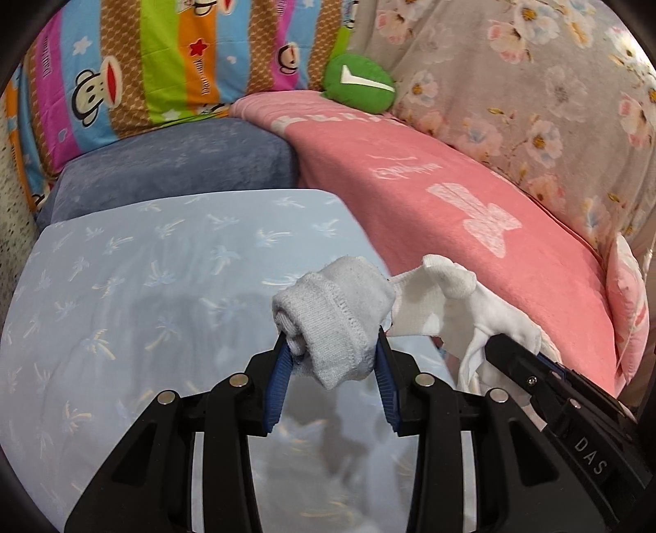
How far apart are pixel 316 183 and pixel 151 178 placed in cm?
41.9

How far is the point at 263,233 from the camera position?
35.8 cm

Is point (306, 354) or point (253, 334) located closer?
point (306, 354)

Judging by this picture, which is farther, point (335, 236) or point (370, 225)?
point (370, 225)

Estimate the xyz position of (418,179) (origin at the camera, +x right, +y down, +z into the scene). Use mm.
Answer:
(190, -197, 517)

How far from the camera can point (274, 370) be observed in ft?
0.27

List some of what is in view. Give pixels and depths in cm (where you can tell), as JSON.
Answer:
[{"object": "green round cushion", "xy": [361, 84], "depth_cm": 91.8}, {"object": "rolled grey-white sock", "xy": [332, 316], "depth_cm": 9.7}, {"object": "pink blanket", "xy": [431, 197], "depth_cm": 46.3}, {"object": "limp white sock", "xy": [451, 299]}, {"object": "pale blue palm-print sheet", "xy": [144, 295], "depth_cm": 24.0}]

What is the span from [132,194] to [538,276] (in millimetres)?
872

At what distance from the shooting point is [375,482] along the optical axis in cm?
16.6

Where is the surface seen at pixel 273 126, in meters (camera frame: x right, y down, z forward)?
(-0.185, -0.438, 0.674)

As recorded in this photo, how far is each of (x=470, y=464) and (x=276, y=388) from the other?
0.25 m

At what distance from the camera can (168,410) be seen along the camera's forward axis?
56mm

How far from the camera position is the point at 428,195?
1.530ft

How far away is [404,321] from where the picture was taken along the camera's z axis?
0.17 m

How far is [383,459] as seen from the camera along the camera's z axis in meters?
0.18

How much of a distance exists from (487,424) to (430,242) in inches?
16.52

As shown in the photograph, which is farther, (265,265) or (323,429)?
(265,265)

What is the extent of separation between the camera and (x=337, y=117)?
2.488 ft
